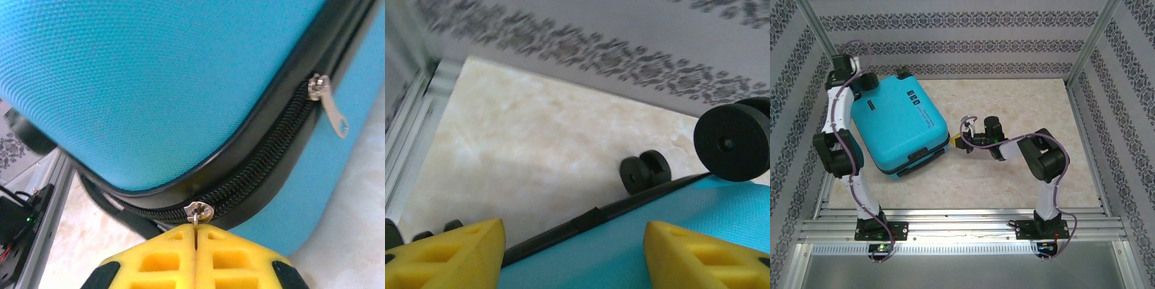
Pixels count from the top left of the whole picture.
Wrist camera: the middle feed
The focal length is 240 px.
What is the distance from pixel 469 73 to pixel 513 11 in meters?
0.12

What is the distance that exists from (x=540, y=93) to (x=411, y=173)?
0.667 feet

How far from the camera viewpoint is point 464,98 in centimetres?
33.3

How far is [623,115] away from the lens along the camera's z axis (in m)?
0.38

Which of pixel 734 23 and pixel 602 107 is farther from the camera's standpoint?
pixel 602 107

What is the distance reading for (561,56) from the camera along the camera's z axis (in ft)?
1.07

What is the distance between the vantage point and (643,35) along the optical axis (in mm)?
277

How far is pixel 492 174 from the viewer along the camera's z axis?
306mm

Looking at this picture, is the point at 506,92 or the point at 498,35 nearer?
the point at 498,35

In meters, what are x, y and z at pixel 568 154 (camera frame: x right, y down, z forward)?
(-0.008, 0.011, 0.337)

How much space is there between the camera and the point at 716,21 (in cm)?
24.8

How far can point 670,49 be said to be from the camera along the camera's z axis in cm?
29.1

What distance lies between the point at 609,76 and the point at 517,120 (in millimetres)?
149

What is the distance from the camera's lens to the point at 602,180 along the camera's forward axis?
1.097 ft

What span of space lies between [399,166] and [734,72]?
1.494 ft

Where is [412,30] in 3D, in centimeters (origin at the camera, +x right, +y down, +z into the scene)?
(-20.9, -15.1, 30.4)

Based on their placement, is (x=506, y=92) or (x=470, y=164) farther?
(x=506, y=92)
